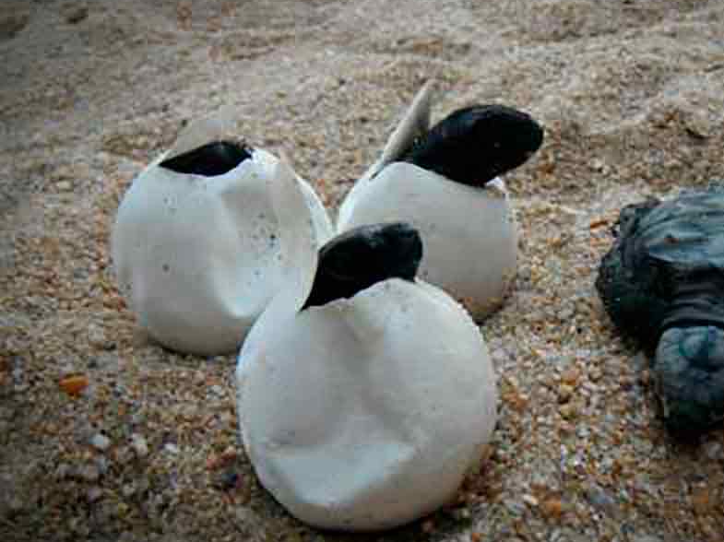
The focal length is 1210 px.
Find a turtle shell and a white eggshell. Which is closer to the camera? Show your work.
Turtle shell: at (708, 263), depth: about 20.1 cm
White eggshell: at (366, 404), depth: about 17.5 cm
Comparison: 17.5 < 20.1
Answer: white eggshell
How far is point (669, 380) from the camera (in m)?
0.192
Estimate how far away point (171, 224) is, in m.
0.200
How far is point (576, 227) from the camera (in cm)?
25.2
